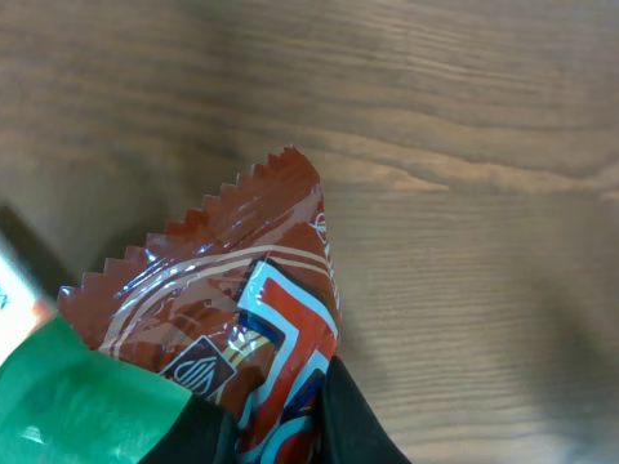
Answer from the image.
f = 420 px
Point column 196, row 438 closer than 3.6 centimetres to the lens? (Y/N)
N
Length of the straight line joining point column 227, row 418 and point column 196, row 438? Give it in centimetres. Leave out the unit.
0.8
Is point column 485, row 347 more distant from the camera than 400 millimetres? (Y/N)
N
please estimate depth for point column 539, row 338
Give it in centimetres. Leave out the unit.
29.8
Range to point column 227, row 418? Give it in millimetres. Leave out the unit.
67
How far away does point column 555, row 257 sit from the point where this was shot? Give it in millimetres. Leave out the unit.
309
